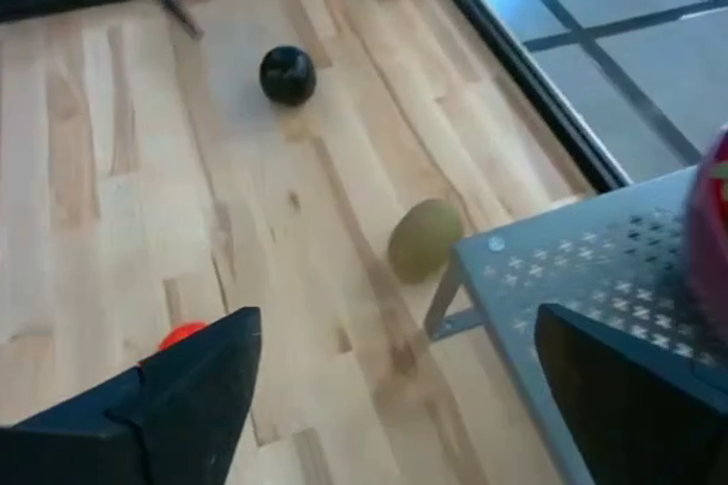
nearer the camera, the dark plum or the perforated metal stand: The perforated metal stand.
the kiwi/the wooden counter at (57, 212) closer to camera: The kiwi.
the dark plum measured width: 5.7 cm.
